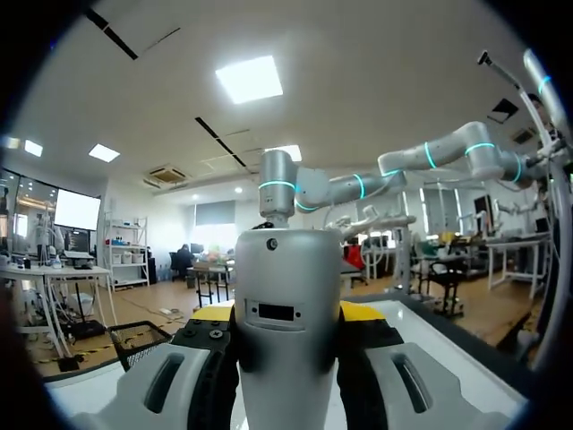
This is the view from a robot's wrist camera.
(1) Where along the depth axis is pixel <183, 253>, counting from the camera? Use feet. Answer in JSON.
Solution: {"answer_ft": 15.3}
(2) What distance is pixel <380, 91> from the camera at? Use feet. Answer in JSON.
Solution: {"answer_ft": 5.5}
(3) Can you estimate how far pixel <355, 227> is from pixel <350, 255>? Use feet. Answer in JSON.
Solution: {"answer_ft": 8.4}
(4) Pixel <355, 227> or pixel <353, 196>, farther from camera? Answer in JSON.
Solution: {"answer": "pixel <355, 227>"}
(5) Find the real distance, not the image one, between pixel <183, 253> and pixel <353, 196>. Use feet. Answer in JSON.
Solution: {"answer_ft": 17.3}
